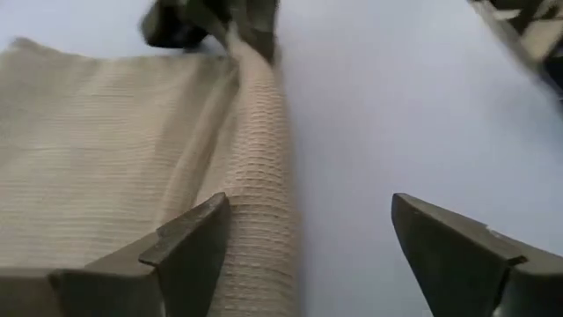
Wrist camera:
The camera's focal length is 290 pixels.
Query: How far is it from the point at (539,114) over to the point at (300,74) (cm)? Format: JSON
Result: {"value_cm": 18}
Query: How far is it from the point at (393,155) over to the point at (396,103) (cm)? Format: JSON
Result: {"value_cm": 6}
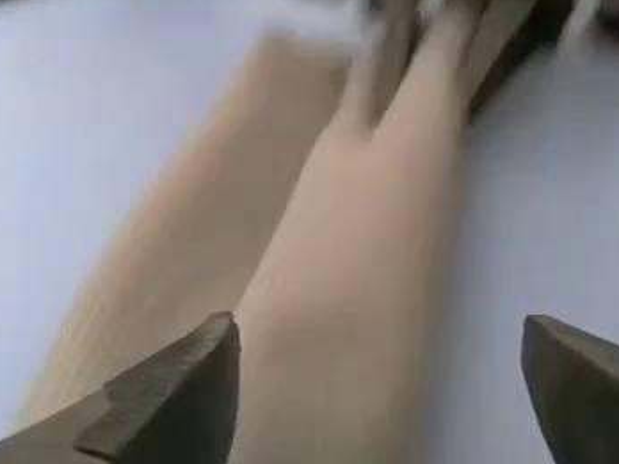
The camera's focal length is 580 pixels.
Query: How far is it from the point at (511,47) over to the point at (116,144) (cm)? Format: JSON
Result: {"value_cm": 22}
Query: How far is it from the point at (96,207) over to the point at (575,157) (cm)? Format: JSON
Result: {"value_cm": 23}
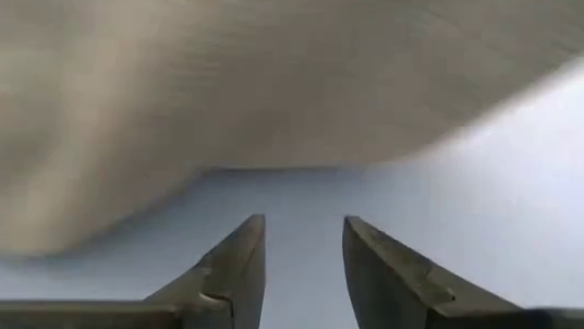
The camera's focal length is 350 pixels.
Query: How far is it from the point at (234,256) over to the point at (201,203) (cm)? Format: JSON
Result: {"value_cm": 12}
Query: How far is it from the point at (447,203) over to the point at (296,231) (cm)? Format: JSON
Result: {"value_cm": 9}
